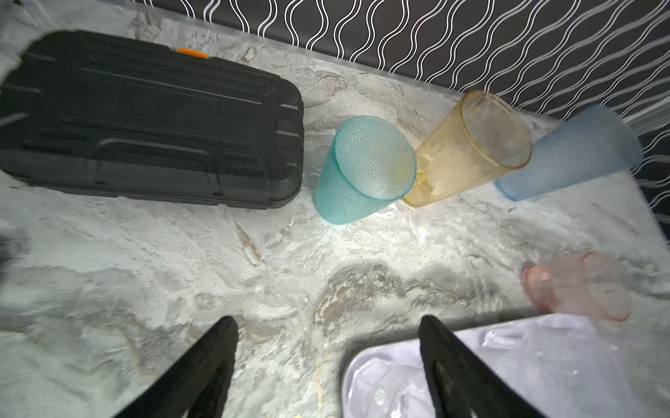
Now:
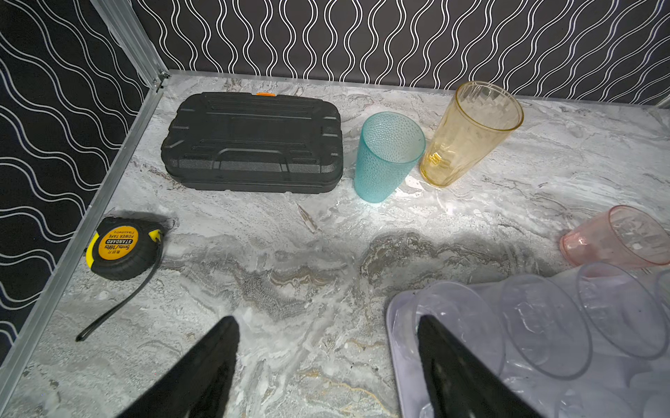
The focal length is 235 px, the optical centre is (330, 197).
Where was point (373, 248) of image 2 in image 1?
[332, 286]
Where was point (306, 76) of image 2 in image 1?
[261, 33]
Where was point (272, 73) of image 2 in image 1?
[213, 18]
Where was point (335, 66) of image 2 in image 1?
[302, 26]
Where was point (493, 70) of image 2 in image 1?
[480, 69]
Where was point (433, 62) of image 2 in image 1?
[420, 47]
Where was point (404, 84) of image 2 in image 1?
[383, 67]
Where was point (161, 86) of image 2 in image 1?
[18, 1]
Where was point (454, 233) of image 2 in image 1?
[424, 266]
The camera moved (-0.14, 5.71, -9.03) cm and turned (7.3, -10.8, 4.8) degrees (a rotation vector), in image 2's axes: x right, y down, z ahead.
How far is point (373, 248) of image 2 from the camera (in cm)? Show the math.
Match in image 1: (332, 286)
Lens distortion: small
Corrected for the turn = (332, 286) rotated by (-7.3, 10.8, -4.8) degrees = (388, 322)
Disparity in y = 322 - 248 = 74 px
Pixels from centre = 322 - 197 = 125 px
Depth = (focal length × move down - pixels from centre × move ahead) / disparity = (235 × 5.71 - 125 × (-9.03)) / 74 = (1341.85 - (-1128.75)) / 74 = 2470.6 / 74 = 33.4 cm
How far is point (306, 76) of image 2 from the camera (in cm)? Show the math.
Match in image 1: (261, 33)
Lens distortion: small, but non-square pixels can throw off triangulation
Depth ≈ 52.9 cm
